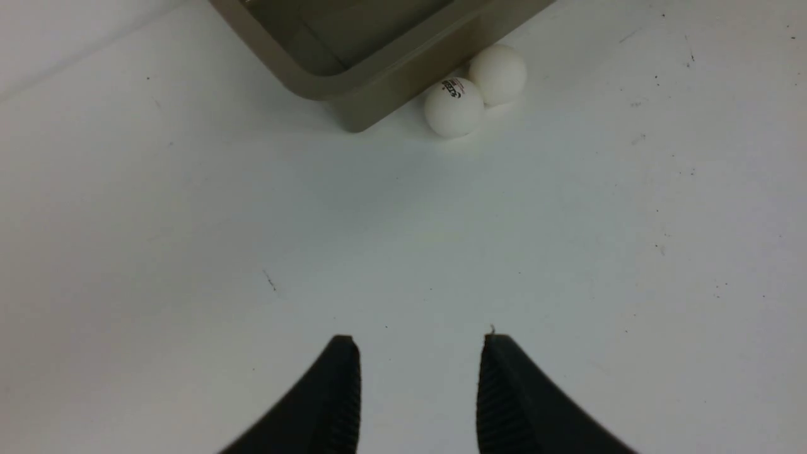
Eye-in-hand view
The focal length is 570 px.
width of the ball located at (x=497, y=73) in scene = 0.037 m
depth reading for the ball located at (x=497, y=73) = 0.383 m
